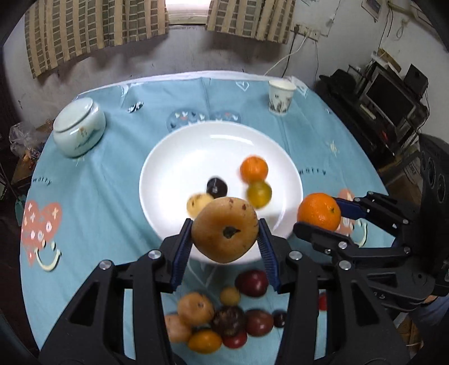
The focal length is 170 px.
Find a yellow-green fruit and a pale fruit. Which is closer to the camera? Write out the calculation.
Yellow-green fruit: pixel (259, 193), depth ≈ 24.1 cm
Pale fruit: pixel (196, 203), depth ≈ 21.8 cm
Comparison: 21.8 < 24.1
Closer: pale fruit
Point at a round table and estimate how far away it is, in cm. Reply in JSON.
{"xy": [84, 202], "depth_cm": 22.1}
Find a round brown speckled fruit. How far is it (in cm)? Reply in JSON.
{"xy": [224, 229], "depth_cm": 10.1}
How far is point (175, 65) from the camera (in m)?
0.818
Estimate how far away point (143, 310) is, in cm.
4.2
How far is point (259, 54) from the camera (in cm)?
85.7
